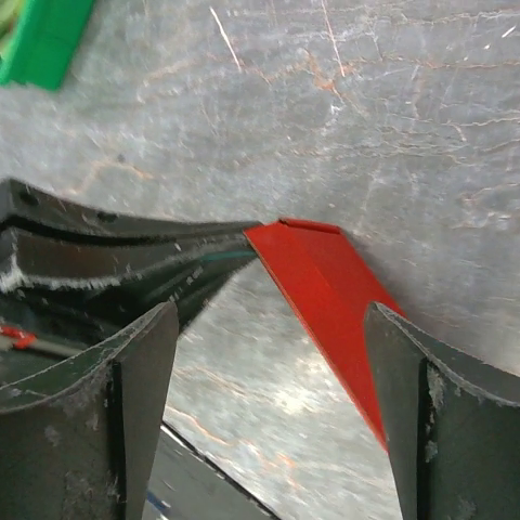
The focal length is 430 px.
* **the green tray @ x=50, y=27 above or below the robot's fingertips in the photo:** above
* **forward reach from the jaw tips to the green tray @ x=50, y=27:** 343mm
